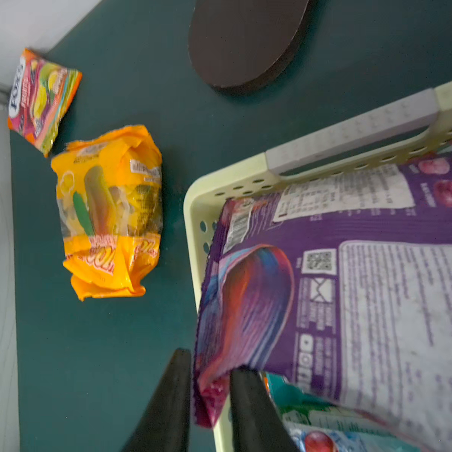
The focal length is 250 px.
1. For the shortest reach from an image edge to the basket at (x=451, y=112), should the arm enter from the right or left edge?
Right
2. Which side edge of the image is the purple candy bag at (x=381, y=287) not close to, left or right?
Left
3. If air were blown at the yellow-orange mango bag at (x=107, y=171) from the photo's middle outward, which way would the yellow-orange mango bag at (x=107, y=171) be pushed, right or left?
Left
